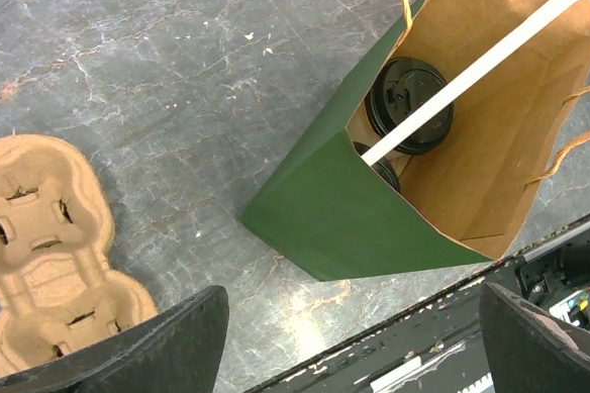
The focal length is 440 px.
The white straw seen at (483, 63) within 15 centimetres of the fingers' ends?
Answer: no
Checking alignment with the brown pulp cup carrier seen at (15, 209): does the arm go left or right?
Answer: left
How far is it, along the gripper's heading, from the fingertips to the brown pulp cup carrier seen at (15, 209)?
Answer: 15.8 centimetres
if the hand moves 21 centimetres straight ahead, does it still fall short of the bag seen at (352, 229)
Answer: no
